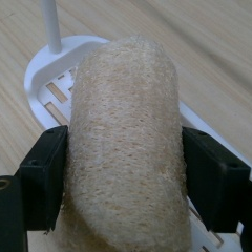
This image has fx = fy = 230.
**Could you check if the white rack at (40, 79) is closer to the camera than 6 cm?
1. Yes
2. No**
2.

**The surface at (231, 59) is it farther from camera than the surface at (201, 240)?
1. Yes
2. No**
1.

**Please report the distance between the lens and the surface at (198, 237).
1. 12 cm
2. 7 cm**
1.

